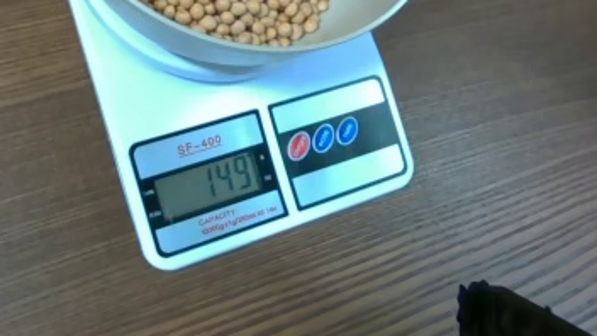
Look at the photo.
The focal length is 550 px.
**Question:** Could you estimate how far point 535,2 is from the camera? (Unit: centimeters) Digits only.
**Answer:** 38.1

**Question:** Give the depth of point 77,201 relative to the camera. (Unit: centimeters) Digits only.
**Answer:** 25.8

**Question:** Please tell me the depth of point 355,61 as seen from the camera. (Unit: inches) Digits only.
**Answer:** 11.7

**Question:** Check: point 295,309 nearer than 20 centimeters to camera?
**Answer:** no

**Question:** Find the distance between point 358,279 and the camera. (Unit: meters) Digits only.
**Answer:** 0.305

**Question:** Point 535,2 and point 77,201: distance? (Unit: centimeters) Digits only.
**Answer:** 31.7

